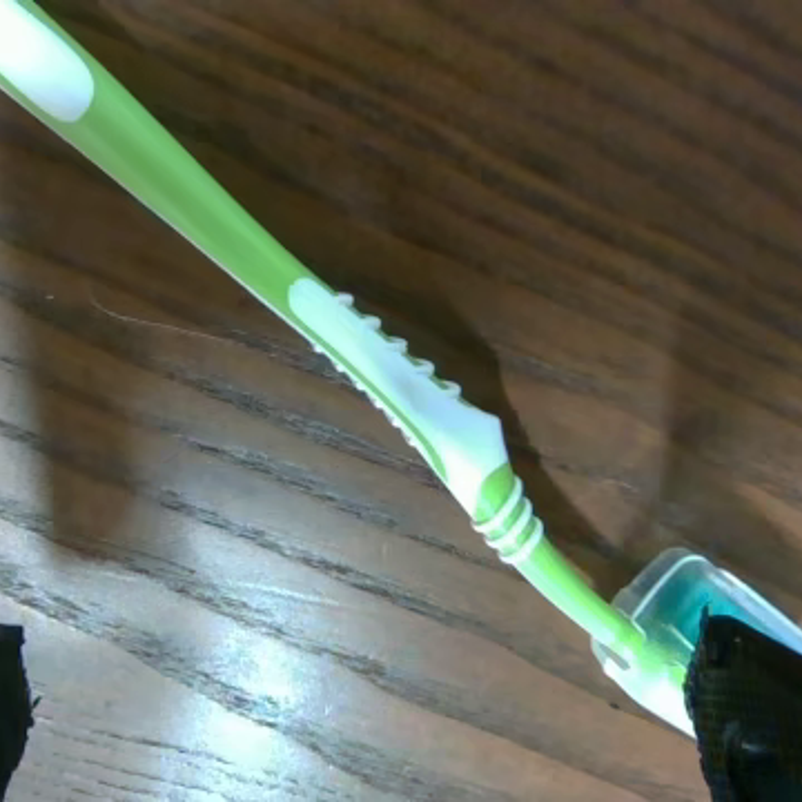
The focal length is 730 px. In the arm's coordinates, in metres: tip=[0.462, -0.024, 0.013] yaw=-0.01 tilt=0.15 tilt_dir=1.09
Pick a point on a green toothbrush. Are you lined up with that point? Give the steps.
Green toothbrush: pixel (5, 34)
Going straight down, the gripper lands at: (329, 567)
Error right in the image: about -0.038 m
Error up in the image: about 0.076 m
Image right, in the arm's axes = (cos(yaw), sin(yaw)) = (cos(-0.01), sin(-0.01)) = (1.000, -0.010)
Image up, in the arm's axes = (-sin(yaw), cos(yaw)) = (0.010, 1.000)
Move = error right * image right + error up * image up = -0.038 * (1.000, -0.010) + 0.076 * (0.010, 1.000) = (-0.037, 0.076) m
Goal = tip + move = (0.462, -0.024) + (-0.037, 0.076) = (0.425, 0.052) m
Distance to move = sqrt((-0.037)^2 + 0.076^2) = 0.085 m
Lined up (within 0.02 m)? 0.085 >= 0.02, so no
